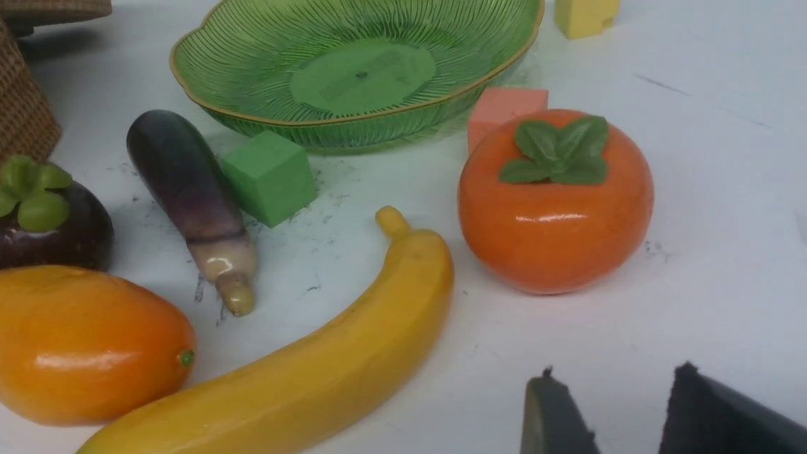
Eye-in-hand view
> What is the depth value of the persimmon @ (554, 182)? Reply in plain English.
26.2 cm, roughly.
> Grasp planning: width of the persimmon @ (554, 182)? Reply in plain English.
It measures about 8.1 cm.
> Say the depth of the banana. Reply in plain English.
About 22.5 cm.
